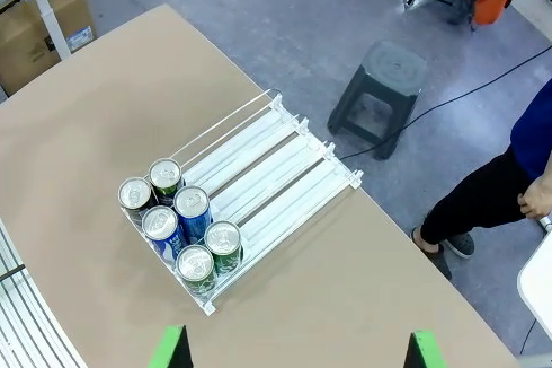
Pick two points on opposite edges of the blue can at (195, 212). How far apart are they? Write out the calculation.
True size ≈ 3.9 cm
Edges: (179, 218), (208, 208)
Size in pixels = √((208 - 179)² + (218 - 208)²) = 31 px
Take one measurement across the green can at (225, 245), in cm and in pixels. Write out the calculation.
True size ≈ 4.4 cm
Edges: (210, 251), (240, 241)
Size in pixels = √((240 - 210)² + (251 - 241)²) = 32 px
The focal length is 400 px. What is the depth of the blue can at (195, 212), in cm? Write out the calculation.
Distance from the camera = focal length × true size / size in pixels = 400 × 3.9 / 31 = 50.3 cm
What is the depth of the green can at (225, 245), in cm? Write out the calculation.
Distance from the camera = focal length × true size / size in pixels = 400 × 4.4 / 32 = 55.0 cm
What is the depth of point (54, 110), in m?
0.76
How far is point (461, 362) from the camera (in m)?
0.68
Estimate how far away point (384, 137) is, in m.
1.70
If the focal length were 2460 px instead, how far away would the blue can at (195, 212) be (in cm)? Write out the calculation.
Distance from the camera = focal length × true size / size in pixels = 2460 × 3.9 / 31 = 309.5 cm
